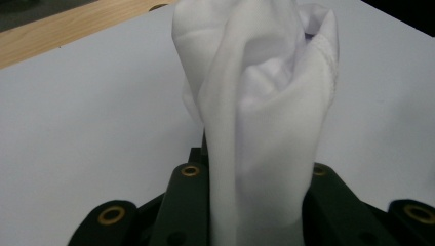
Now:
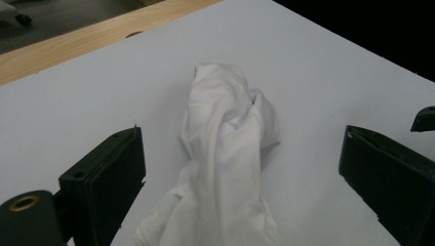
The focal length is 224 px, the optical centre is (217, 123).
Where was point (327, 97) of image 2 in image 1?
[375, 81]
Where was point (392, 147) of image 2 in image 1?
on the gripper
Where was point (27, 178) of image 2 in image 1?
[59, 161]
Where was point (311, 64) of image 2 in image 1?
[354, 43]
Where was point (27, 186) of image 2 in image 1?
[60, 169]
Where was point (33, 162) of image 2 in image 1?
[64, 144]
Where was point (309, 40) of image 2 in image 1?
[350, 17]
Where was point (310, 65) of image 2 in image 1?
[353, 44]
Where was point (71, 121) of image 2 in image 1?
[100, 100]
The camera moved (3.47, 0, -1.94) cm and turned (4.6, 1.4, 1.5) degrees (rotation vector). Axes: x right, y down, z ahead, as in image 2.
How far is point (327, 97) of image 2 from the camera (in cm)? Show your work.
Same point in image 1: (375, 81)
Lens distortion: small
With the camera's turn undone = (375, 81) rotated by (-4.6, -1.4, -1.5) degrees = (364, 96)
Disparity in x = 364 - 327 = 37 px
Pixels from centre = 364 - 217 = 147 px
Depth = (focal length × move right - pixels from centre × move ahead) / disparity = (224 × 3.47 - 147 × (-1.94)) / 37 = (777.28 - (-285.18)) / 37 = 1062.46 / 37 = 28.7 cm
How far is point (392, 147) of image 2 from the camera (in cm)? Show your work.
Same point in image 1: it moves with the camera, so can't triangulate
Depth ≈ 7.4 cm
